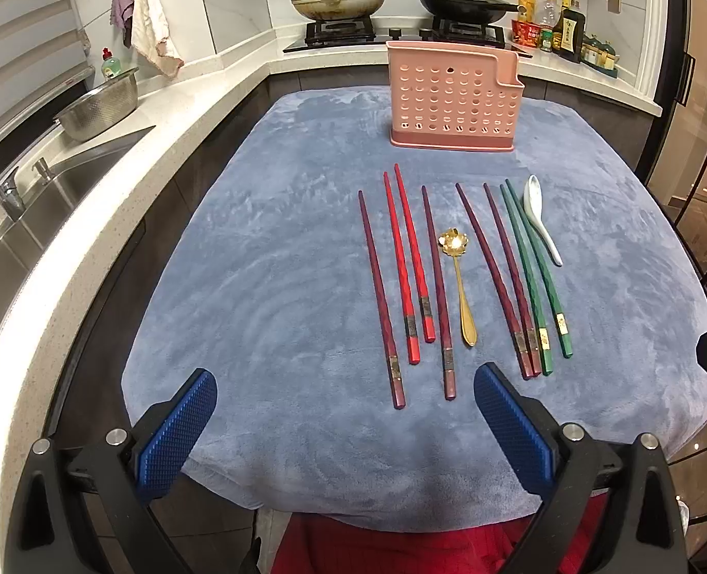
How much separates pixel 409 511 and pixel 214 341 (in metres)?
0.207

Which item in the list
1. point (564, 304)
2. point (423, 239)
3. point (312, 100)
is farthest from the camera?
point (312, 100)

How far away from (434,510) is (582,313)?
21.1 centimetres

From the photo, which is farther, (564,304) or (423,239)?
(423,239)

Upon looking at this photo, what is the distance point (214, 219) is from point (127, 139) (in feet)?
1.079

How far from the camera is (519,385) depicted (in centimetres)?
20.9

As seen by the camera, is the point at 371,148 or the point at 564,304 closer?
the point at 564,304

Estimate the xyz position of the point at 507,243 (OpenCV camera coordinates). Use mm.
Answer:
(154, -42, 288)

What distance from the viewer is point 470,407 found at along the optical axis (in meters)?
0.205

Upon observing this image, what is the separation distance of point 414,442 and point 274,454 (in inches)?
3.90

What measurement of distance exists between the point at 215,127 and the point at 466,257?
0.494 meters

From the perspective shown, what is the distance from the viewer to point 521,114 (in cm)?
48.0

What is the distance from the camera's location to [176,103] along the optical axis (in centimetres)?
52.5

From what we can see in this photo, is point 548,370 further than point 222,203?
No

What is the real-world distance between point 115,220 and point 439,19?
1.153 m

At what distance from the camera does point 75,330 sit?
0.222m

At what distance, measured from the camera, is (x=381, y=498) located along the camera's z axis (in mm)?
180

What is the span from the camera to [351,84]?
0.729 meters

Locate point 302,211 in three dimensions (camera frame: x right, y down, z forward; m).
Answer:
(-0.057, -0.084, 0.342)

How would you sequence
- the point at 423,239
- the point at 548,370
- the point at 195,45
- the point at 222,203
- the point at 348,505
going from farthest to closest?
the point at 195,45, the point at 222,203, the point at 423,239, the point at 548,370, the point at 348,505

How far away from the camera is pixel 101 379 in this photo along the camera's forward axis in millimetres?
255

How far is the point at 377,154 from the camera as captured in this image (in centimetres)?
40.2

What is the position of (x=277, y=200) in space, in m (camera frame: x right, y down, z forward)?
(-0.090, -0.102, 0.358)
